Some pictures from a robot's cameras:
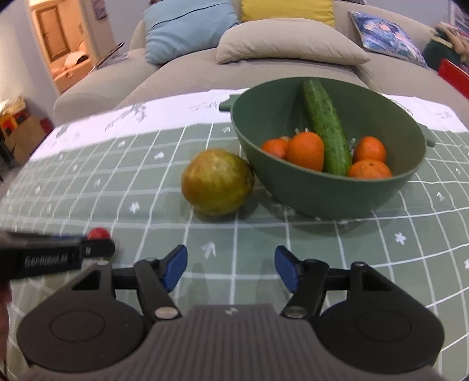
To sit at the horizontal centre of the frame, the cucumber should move left.
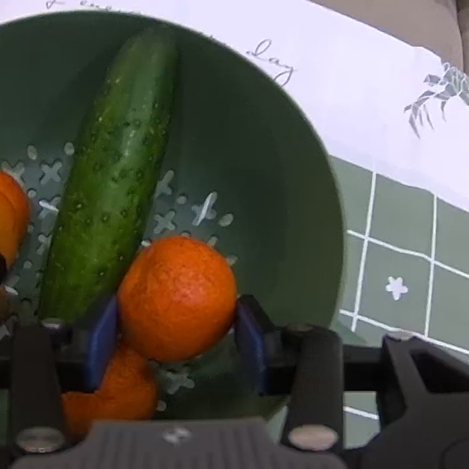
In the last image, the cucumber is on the left.
